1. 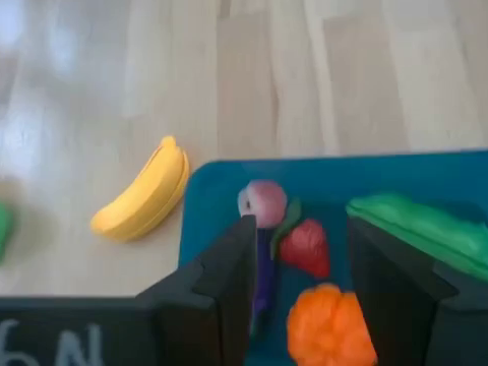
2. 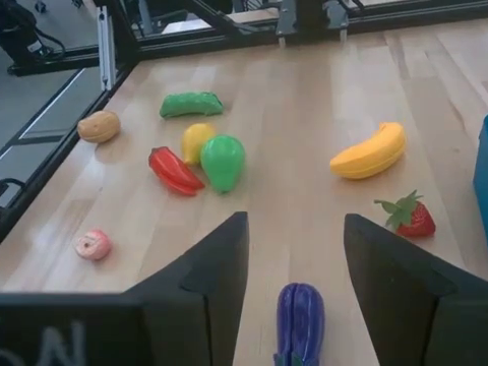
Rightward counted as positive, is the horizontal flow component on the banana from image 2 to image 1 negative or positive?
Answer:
Negative.
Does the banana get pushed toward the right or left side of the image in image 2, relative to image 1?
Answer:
Right.
